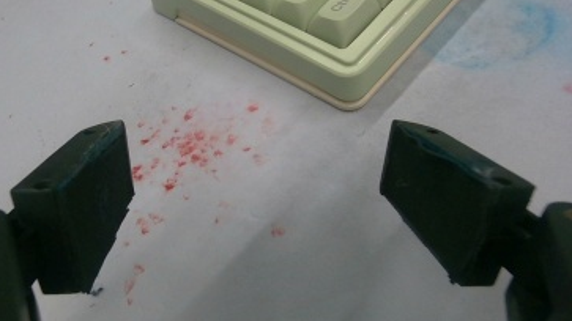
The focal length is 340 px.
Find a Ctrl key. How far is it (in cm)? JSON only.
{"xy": [349, 10], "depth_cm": 12.2}
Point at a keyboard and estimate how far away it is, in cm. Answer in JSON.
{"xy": [331, 29], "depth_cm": 12.4}
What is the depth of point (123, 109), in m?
0.181
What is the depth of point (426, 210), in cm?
8.5
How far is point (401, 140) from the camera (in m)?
0.092
